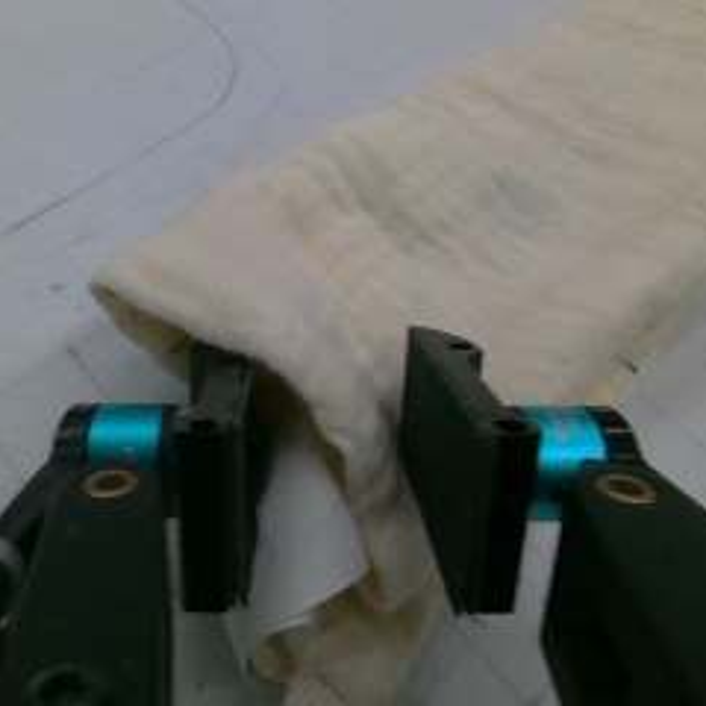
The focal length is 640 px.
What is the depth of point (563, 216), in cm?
13.1
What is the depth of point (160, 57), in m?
0.164
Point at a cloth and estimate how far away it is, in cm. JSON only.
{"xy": [522, 213], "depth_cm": 12.1}
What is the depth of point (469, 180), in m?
0.123
